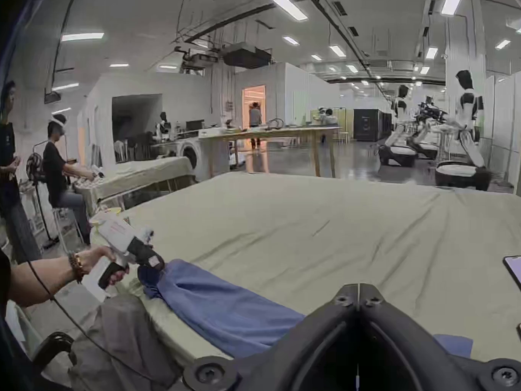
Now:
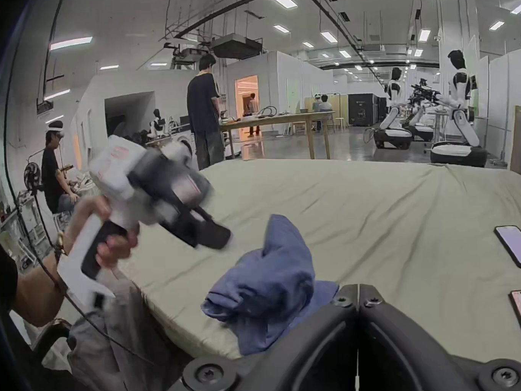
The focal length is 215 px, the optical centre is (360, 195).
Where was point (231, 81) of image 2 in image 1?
[239, 90]
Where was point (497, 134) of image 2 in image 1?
[502, 154]
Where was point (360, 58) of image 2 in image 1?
[367, 73]
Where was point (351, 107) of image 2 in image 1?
[357, 122]
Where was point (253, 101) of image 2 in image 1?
[257, 110]
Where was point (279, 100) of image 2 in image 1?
[285, 111]
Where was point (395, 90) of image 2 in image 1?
[401, 108]
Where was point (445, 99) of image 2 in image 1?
[452, 119]
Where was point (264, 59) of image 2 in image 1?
[272, 70]
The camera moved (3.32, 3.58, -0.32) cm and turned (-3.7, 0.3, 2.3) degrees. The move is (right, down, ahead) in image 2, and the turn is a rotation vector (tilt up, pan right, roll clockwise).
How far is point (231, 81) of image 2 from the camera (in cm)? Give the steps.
Same point in image 1: (239, 90)
Lens distortion: too large to triangulate
Depth by eye ≈ 644.4 cm
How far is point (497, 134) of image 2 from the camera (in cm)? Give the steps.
Same point in image 1: (502, 154)
Lens distortion: too large to triangulate
Depth by eye ≈ 305.8 cm
